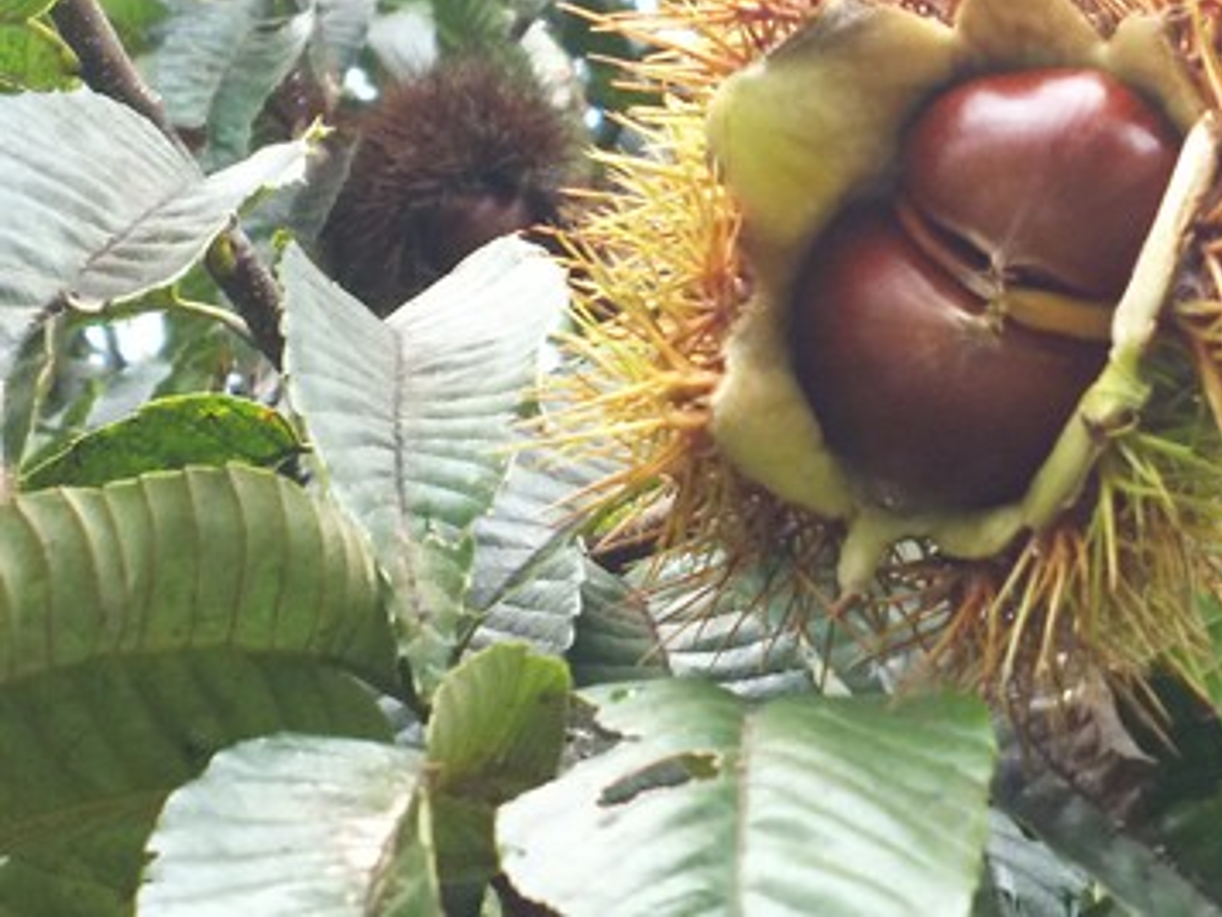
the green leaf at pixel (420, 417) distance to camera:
42 centimetres
